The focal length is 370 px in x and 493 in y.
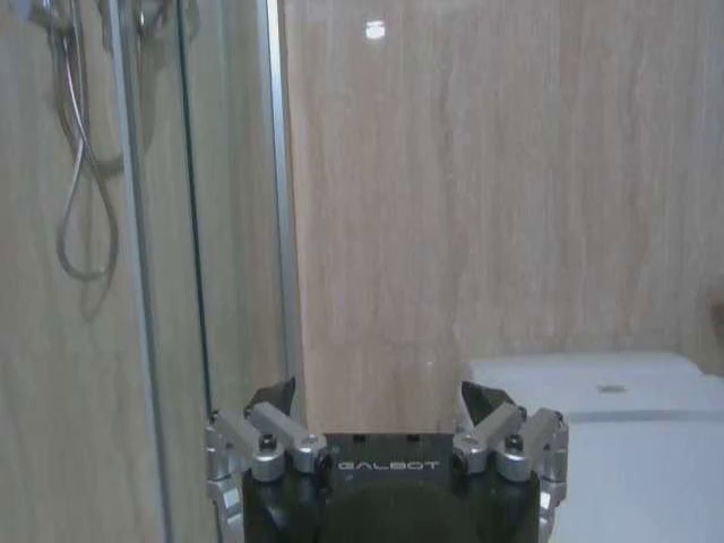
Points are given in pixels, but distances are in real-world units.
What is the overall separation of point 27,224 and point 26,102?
21.5 centimetres

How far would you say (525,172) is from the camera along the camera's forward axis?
80.3cm

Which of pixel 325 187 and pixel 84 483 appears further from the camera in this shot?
pixel 84 483

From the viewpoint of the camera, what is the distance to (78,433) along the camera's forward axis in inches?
37.18

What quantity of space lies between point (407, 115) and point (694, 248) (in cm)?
67.3

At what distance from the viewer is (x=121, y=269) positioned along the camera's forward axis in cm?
88.5

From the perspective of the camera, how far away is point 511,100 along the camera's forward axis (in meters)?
0.788

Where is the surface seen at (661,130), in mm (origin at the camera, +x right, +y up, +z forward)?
(630, 234, 776)

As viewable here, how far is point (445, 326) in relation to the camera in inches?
33.77

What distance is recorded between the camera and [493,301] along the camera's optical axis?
0.839 meters

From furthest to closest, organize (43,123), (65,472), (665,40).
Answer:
1. (65,472)
2. (43,123)
3. (665,40)

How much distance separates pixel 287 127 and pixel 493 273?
520mm

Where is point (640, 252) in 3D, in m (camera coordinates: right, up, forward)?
(0.610, 0.041, 0.808)

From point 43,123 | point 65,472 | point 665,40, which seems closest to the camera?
point 665,40

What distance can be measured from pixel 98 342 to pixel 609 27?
128.9 cm

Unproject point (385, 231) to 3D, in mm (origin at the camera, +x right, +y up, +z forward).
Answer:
(45, 78, 835)

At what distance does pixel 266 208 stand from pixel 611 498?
29.58 inches

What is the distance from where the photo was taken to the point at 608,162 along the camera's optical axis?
790 millimetres

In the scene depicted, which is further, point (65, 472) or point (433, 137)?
point (65, 472)

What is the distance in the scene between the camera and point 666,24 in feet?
2.473

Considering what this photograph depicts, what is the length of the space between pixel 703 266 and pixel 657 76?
1.093ft

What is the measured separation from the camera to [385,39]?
793 mm
